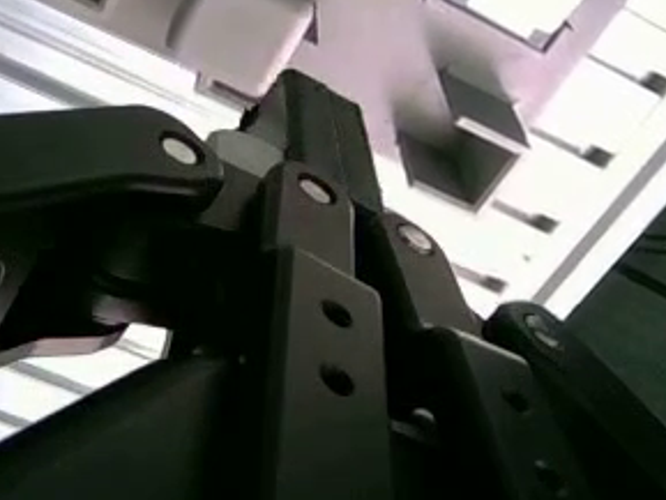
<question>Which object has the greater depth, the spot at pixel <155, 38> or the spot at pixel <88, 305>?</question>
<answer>The spot at pixel <155, 38></answer>
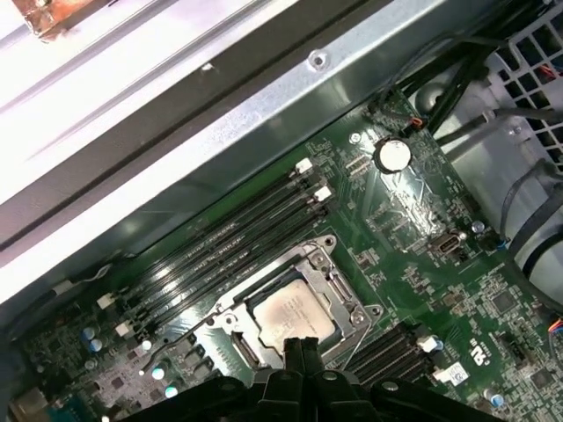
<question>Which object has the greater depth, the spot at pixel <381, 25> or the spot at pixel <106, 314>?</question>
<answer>The spot at pixel <106, 314></answer>
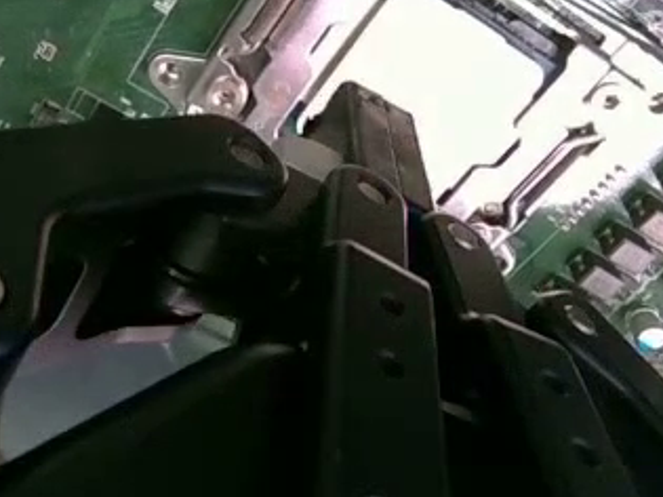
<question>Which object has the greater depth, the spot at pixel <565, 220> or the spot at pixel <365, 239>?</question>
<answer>The spot at pixel <565, 220></answer>
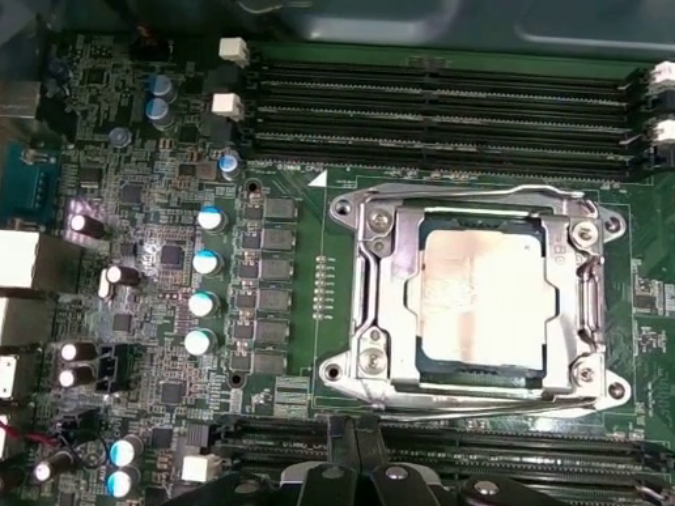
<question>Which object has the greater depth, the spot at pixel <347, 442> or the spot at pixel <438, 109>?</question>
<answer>The spot at pixel <438, 109></answer>
